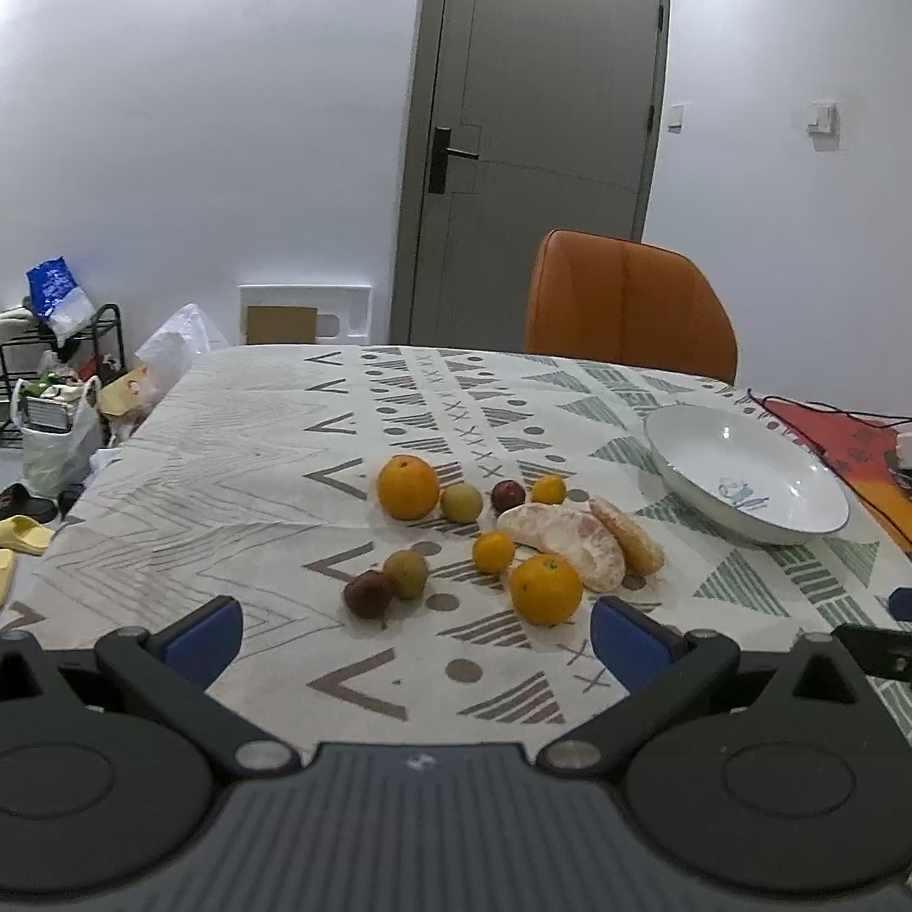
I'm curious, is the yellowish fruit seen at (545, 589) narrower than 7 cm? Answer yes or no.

Yes.

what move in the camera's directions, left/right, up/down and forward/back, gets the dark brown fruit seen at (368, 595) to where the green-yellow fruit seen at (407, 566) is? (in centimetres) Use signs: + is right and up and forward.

[2.0, 1.2, 1.8]

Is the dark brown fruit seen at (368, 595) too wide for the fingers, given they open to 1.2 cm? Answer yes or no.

Yes.

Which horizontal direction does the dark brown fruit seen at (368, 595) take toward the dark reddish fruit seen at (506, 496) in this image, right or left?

right

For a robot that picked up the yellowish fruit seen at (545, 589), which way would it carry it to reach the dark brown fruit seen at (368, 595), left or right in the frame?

left

